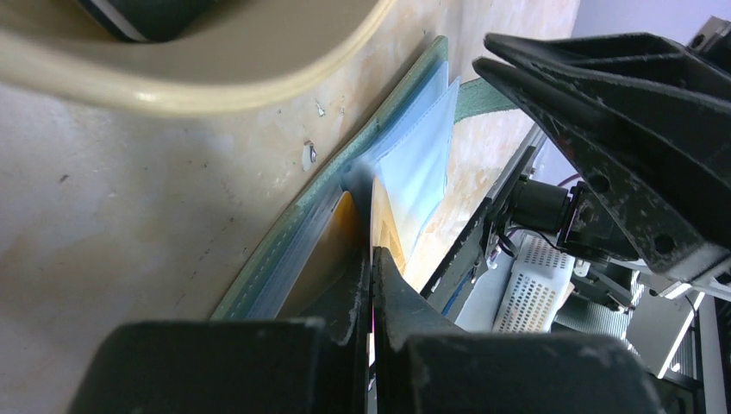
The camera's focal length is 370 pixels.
how far away is the gold-yellow credit card located at x=385, y=235 from the point at x=170, y=90
Give it in inches. ~4.3 inches
For this image, determine the depth of the gold-yellow credit card located at x=385, y=235. Give it in inches. ~6.5 inches
Let me check the distance from the point at x=51, y=267 to the point at x=668, y=197. Give it in inches. ~7.1 inches
Give me the depth of the point at x=296, y=79. Give it in inches. ~4.0 inches
Depth comparison between the point at x=668, y=197 and the point at x=225, y=204: which is farther? the point at x=668, y=197
